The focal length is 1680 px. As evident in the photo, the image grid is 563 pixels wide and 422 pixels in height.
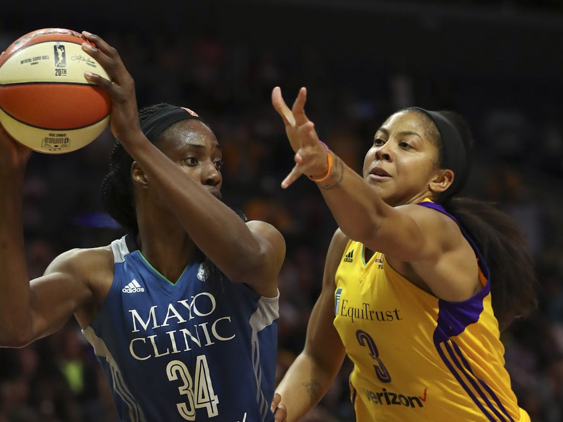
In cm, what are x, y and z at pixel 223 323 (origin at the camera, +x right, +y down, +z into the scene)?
(-22, 42, 631)

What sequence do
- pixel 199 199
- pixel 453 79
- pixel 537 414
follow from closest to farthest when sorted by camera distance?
pixel 199 199
pixel 537 414
pixel 453 79

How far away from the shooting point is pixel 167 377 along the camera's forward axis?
6.22 meters

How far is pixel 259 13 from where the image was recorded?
103 feet

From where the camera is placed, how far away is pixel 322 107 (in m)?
28.3

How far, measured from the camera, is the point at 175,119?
21.0ft

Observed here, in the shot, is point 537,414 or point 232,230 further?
point 537,414

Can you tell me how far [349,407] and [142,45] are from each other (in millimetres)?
12458

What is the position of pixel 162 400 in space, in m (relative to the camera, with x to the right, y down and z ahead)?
(-0.44, 0.70, 6.25)

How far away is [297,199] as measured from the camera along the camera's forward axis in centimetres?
2330

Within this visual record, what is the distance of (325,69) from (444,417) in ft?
88.2

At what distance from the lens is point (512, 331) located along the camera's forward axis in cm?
2210

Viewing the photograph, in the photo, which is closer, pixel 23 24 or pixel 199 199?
pixel 199 199

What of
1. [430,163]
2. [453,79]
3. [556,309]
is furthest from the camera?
[453,79]

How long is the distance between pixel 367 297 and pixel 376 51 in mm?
27073

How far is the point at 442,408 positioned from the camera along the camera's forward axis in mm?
6860

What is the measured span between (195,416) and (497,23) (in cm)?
2736

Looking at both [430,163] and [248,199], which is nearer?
[430,163]

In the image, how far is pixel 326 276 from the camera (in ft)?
26.3

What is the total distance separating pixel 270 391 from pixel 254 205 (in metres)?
14.5

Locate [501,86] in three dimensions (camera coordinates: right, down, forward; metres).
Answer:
(4.75, -2.69, 36.44)

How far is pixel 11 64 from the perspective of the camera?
5.69 metres

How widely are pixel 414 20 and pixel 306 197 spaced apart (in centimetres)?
1003
